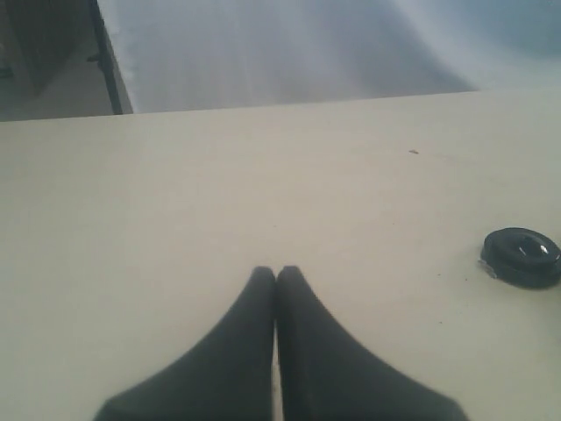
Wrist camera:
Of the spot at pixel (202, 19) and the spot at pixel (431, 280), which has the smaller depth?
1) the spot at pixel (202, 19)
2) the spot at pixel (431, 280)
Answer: 2)
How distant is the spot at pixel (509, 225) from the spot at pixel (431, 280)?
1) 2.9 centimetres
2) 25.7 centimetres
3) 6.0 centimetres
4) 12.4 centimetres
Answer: 4)
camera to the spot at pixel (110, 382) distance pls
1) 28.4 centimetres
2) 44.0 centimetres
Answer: 1)
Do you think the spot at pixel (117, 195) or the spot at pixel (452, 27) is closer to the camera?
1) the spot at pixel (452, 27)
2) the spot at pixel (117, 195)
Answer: 2)
